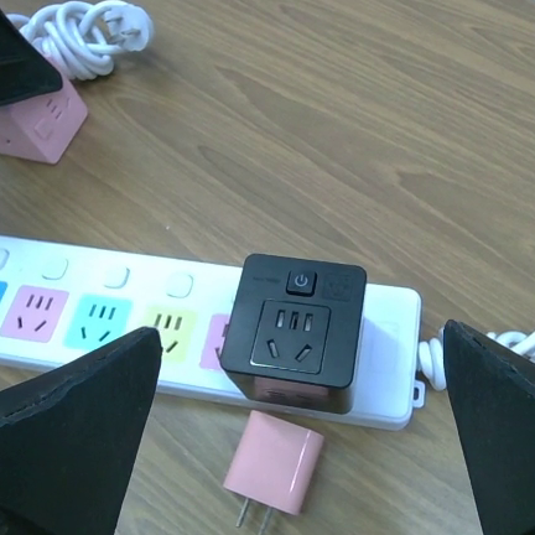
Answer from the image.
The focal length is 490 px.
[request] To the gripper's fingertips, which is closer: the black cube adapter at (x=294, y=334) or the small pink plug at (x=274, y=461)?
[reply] The black cube adapter
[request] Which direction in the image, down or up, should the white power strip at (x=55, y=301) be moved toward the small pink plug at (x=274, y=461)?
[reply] Down
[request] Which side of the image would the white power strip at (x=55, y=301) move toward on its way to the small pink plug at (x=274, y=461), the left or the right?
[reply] Right
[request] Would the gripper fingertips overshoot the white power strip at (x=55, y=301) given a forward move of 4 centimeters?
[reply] No
